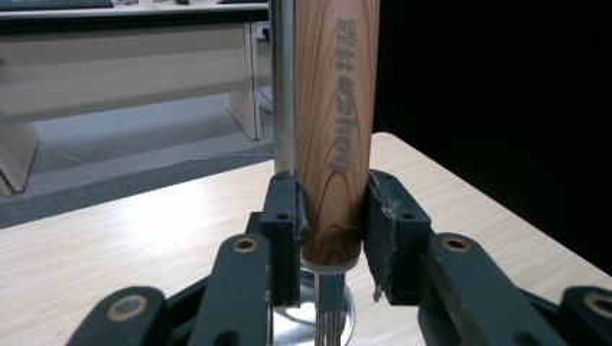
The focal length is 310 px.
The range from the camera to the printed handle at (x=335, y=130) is 7.9cm.
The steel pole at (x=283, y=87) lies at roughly 19.0cm from the camera.
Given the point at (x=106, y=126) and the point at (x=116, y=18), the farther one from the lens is the point at (x=106, y=126).
